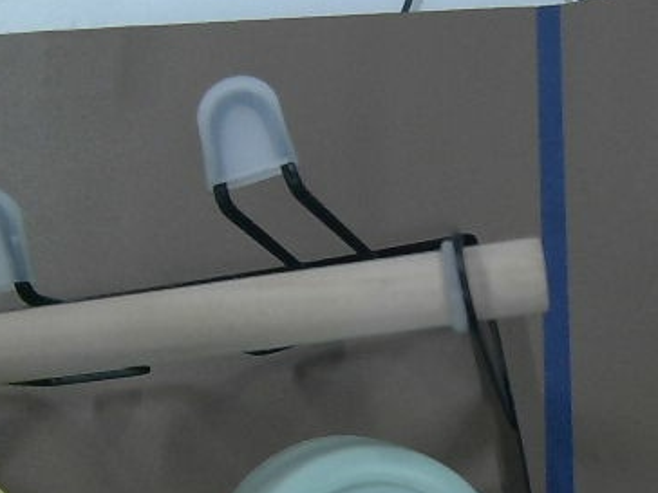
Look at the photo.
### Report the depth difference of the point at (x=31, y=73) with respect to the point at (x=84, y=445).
66 mm

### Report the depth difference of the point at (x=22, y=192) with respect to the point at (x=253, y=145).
205 mm

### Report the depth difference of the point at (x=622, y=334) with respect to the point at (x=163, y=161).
-72 mm

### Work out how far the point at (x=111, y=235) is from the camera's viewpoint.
380 mm

